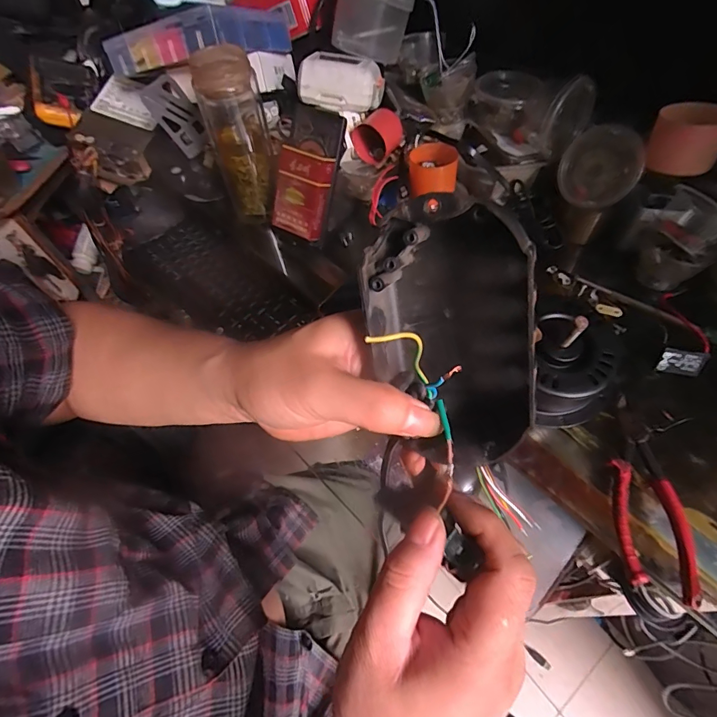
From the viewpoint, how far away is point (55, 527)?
240mm

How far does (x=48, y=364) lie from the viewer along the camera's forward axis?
0.948 ft

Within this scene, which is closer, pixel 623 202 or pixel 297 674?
pixel 297 674

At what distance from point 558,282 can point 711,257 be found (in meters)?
0.13

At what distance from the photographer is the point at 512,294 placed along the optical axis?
0.20 m

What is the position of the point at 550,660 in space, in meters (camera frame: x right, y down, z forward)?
(0.443, 0.697, 0.963)

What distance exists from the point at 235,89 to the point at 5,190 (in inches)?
16.28

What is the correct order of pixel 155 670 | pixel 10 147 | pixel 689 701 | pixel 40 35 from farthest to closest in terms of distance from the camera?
1. pixel 689 701
2. pixel 40 35
3. pixel 10 147
4. pixel 155 670

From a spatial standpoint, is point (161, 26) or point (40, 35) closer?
point (161, 26)

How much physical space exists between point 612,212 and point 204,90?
451mm

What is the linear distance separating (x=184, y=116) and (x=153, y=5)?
0.754 ft

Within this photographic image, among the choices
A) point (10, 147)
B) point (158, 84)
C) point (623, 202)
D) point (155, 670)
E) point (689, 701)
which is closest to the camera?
point (155, 670)

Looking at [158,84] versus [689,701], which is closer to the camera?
[158,84]

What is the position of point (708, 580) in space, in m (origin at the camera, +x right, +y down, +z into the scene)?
(0.254, 0.161, 0.302)

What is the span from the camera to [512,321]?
0.652ft

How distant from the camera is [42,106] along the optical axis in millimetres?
588

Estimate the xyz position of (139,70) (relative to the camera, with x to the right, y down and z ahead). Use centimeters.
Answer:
(-26.6, -35.0, 50.6)

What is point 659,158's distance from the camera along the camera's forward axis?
0.42m

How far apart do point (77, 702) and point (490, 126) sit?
0.62m

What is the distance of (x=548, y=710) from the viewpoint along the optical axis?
0.91 metres

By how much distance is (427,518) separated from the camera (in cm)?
20.6

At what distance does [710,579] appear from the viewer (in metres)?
0.30

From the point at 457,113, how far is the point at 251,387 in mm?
468
